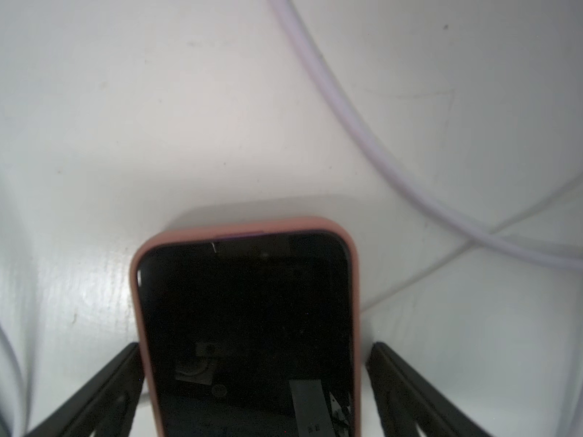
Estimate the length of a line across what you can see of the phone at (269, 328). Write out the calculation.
Real span ≈ 7.6 cm
Edges: (138, 332), (358, 326)
Span in the image = √((358 − 138)² + (332 − 326)²) = 220 px
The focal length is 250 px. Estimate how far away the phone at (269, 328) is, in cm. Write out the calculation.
Distance from the camera = focal length × real span ÷ span in the image = 250 × 7.6 ÷ 220 = 8.6 cm
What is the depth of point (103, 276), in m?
0.092
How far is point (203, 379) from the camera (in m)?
0.088
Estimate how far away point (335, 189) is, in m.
0.088
